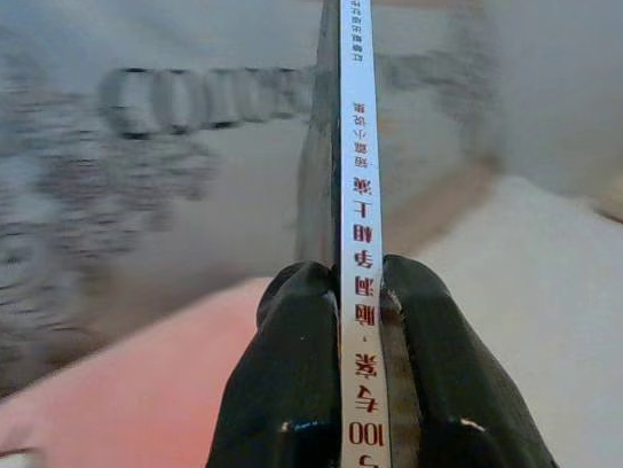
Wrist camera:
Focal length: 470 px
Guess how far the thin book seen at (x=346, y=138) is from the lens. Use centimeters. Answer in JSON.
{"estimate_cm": 9.9}
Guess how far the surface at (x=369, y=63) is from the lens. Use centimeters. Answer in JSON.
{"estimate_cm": 10.8}
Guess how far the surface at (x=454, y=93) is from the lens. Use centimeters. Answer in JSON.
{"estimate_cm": 93.1}
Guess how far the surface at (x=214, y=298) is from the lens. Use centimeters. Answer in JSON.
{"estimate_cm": 39.5}
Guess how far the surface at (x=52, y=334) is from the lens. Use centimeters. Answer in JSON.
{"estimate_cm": 35.5}
